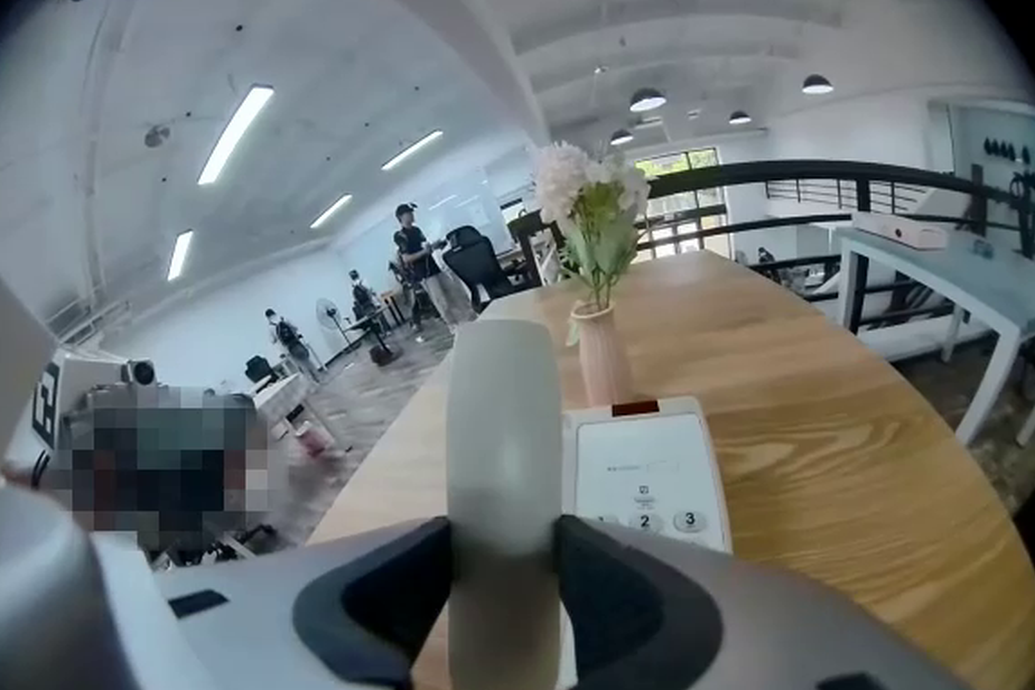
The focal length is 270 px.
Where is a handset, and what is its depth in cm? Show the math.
Location: (504, 456)
Edge pixels: (448, 516), (559, 516)
Size in the image = 559 − 448 = 111 px
Real size ≈ 4.1 cm
Depth = focal length × real size / size in the image = 270 × 4.1 / 111 = 10.0 cm
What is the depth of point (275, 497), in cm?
193.7
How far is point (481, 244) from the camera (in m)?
1.91
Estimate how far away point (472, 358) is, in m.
0.10
